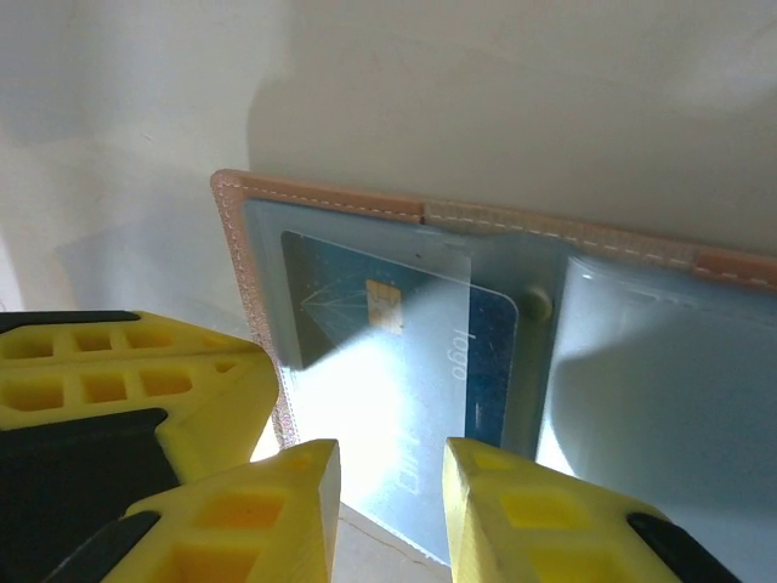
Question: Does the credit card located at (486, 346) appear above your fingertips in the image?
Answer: Yes.

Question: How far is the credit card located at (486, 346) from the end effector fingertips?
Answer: 0.031 metres.

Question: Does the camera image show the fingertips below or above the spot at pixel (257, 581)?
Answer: Above.

